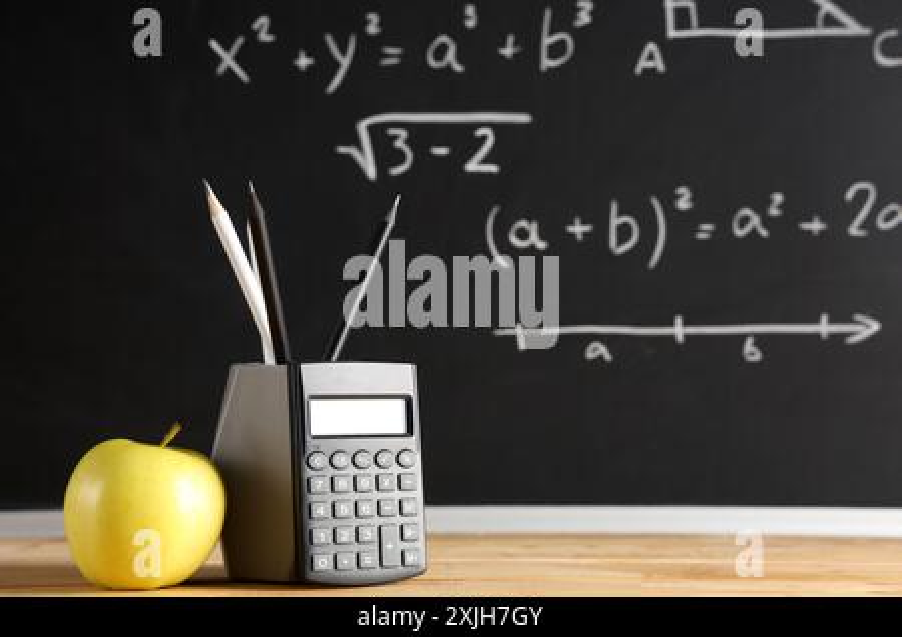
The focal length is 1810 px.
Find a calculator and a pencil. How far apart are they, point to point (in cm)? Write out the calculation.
Calculator: at (359, 473), depth ≈ 83.7 cm
Pencil: at (241, 271), depth ≈ 86.6 cm
Offset in the image plane ≈ 11.1 cm
Depth offset = 86.6 − 83.7 = 2.9 cm
Distance = √(offset in the image plane² + depth offset²) = √(11.1² + 2.9²) = 11.5 cm
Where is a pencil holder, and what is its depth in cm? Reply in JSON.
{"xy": [291, 469], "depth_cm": 82.7}
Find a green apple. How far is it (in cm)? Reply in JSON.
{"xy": [143, 513], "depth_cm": 79.6}
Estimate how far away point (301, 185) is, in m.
1.109
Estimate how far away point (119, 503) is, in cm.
79.6
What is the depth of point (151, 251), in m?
1.104
